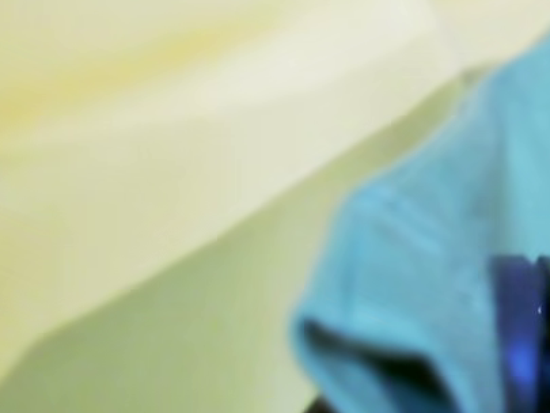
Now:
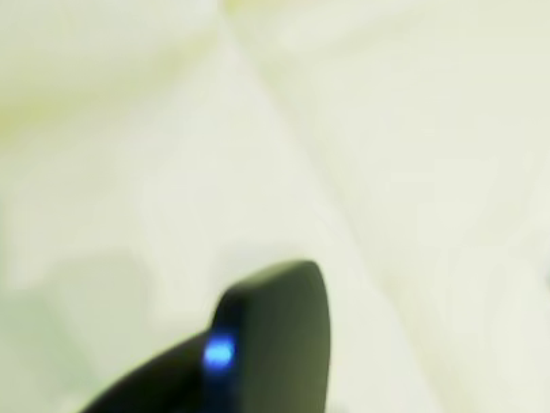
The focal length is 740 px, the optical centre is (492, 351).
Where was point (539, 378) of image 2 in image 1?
out of view
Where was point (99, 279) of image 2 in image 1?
out of view
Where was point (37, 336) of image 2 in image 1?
out of view
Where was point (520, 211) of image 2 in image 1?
out of view
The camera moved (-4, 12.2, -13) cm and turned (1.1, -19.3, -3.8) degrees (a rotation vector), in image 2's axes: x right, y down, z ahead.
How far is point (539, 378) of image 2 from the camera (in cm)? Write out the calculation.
Match in image 1: out of view, so can't triangulate
Depth by eye ≈ 29.4 cm
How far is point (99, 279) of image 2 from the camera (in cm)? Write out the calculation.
Match in image 1: out of view, so can't triangulate
Depth by eye ≈ 25.0 cm
